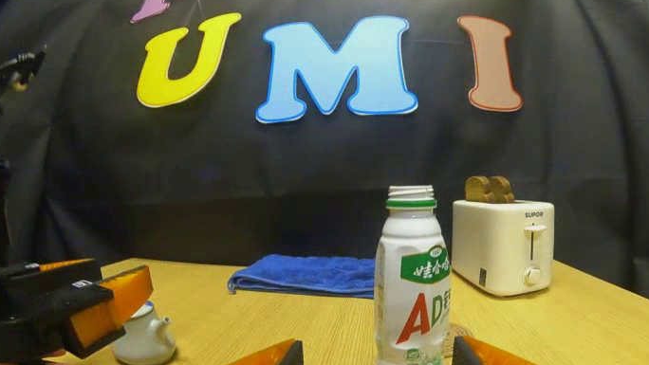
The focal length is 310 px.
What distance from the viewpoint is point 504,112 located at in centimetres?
59.7

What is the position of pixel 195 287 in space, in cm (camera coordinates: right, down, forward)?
(-24.6, 21.0, 49.3)

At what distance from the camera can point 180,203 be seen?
0.684 meters

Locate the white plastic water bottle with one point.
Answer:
(411, 297)

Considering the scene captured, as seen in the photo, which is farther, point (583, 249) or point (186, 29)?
point (186, 29)

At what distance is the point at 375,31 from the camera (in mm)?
630

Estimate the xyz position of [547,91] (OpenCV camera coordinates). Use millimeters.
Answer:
(540, -284, 577)

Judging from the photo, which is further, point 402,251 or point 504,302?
point 504,302

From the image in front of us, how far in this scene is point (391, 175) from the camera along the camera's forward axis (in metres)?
0.614

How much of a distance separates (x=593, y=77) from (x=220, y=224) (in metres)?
1.048

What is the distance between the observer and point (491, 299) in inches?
14.83

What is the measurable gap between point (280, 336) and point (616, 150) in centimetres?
86.1

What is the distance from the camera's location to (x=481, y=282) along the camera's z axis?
1.344ft

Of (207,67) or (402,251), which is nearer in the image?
(402,251)

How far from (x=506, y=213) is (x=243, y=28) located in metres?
0.765

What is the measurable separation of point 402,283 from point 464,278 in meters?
0.381

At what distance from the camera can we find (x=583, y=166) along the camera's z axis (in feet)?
1.739

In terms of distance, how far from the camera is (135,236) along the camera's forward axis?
2.294 ft
